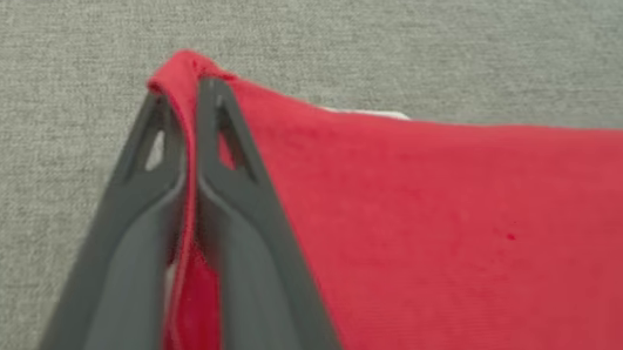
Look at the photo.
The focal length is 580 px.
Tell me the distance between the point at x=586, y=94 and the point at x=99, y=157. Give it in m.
0.14 meters

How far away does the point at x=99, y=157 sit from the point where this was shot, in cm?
14 centimeters

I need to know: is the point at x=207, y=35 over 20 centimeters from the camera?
no

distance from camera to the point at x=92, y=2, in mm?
164 millimeters

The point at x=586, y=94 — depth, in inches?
7 inches

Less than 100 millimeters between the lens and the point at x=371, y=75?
no

